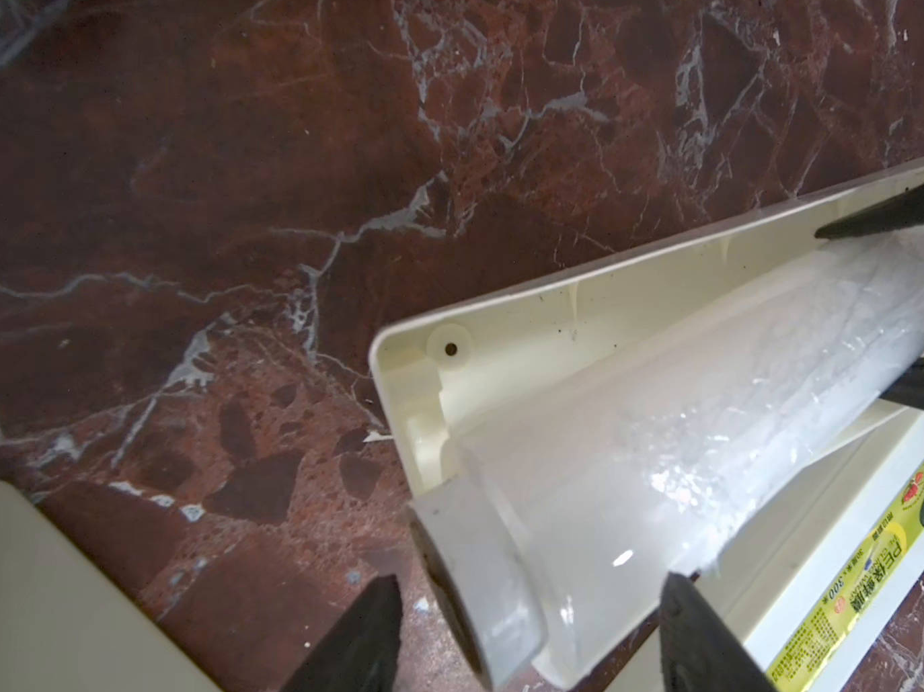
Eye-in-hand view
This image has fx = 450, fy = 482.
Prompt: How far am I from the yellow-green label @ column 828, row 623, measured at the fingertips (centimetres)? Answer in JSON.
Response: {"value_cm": 20.8}

